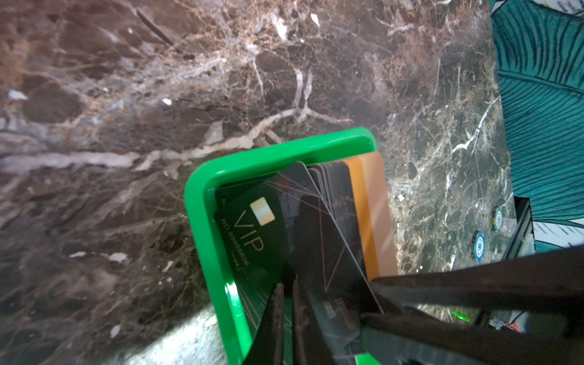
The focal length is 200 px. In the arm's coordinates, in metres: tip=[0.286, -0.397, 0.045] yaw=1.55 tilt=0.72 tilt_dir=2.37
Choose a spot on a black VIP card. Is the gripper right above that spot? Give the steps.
Black VIP card: at (252, 230)
Where the gripper would land: (257, 271)
Gap right in the picture ≈ -0.012 m
Gap up in the picture ≈ 0.027 m
Picture right, in the arm's axes = (cos(yaw), sin(yaw)) = (cos(1.55), sin(1.55)) = (0.021, 1.000)
Picture up, in the arm's axes = (-sin(yaw), cos(yaw)) = (-1.000, 0.021)
Move = gap right · picture right + gap up · picture up = -0.012 · (0.021, 1.000) + 0.027 · (-1.000, 0.021) = (-0.027, -0.011) m
New position = tip + move = (0.286, -0.397) + (-0.027, -0.011) = (0.259, -0.408) m
Length of the move = √((-0.027)² + (-0.011)²) = 0.029 m
Lined up (within 0.02 m)? 0.029 ≥ 0.02, so no
